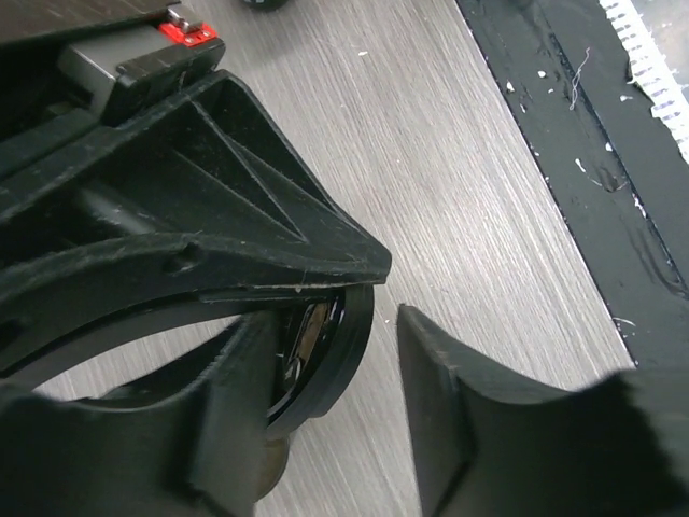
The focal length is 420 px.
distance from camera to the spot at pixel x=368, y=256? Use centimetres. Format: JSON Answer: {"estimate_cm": 13.6}
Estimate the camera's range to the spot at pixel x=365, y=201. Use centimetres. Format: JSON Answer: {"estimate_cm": 38.8}
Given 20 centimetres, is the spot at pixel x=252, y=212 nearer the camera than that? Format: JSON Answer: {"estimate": true}
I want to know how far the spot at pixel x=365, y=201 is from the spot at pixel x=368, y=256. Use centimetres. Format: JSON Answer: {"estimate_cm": 25.8}
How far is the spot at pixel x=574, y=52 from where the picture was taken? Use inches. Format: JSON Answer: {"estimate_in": 14.4}
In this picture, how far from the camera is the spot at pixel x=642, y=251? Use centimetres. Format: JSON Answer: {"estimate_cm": 34.6}
